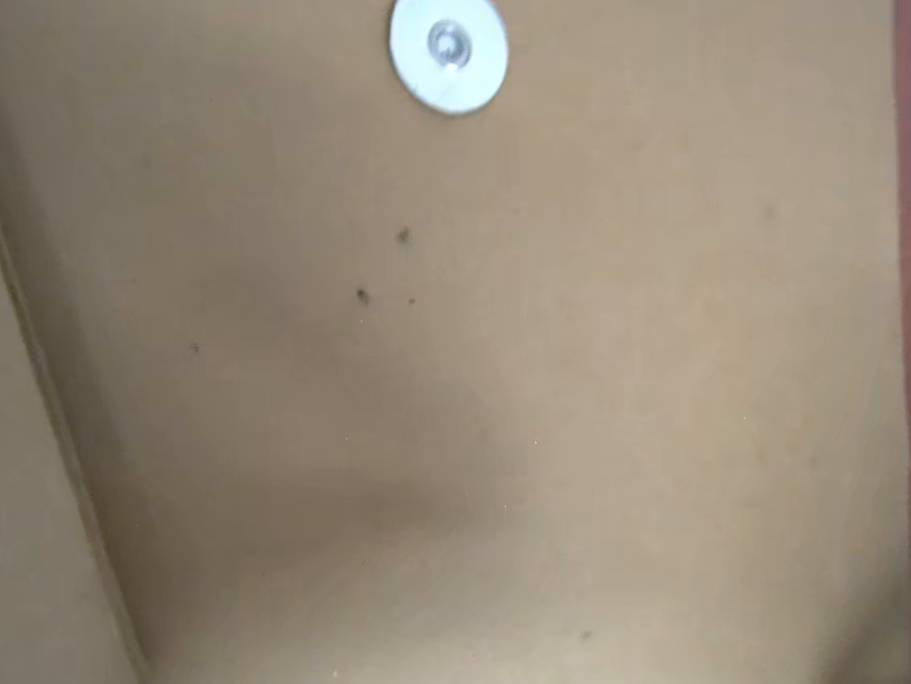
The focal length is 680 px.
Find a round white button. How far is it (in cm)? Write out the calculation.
Pixel: (445, 23)
Endpoints: (389, 44), (507, 44)
Size in the image = 507 - 389 = 118 px
Physical size: about 2.4 cm
Distance = focal length * physical size / size in the image = 680 * 2.4 / 118 = 13.8 cm
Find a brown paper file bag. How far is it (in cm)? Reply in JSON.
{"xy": [479, 380], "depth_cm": 13.8}
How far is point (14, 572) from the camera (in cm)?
10.9
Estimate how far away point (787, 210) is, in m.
0.17
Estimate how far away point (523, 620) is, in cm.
14.1
